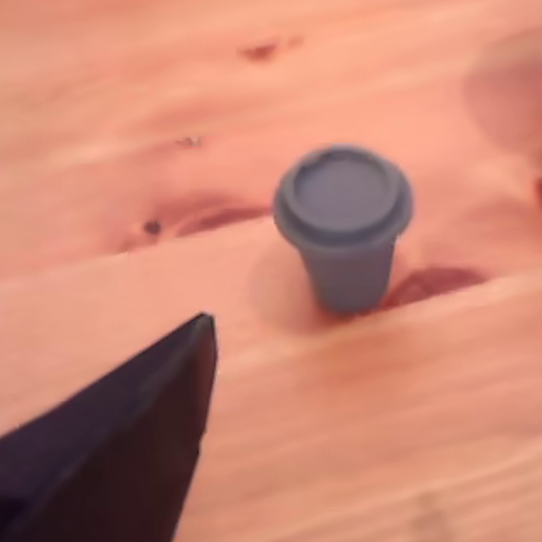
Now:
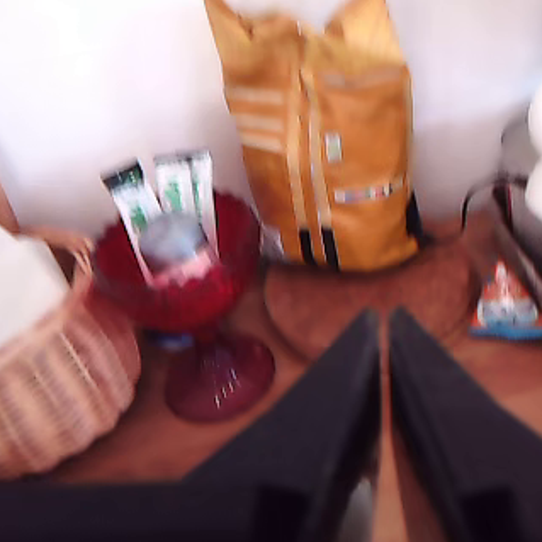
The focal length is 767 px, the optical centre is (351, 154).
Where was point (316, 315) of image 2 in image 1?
out of view
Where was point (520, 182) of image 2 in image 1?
out of view
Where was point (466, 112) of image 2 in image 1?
out of view
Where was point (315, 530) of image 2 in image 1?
on the gripper
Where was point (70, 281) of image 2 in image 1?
out of view
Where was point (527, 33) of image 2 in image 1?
out of view
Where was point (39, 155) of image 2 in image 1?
out of view
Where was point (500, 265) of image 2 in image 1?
out of view
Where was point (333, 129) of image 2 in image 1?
out of view
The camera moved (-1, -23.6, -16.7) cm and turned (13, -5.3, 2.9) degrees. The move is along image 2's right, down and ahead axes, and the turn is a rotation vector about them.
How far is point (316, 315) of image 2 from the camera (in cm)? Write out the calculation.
In image 1: out of view, so can't triangulate
Estimated depth ≈ 64.8 cm
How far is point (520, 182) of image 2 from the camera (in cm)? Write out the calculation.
In image 1: out of view, so can't triangulate
Estimated depth ≈ 60.3 cm
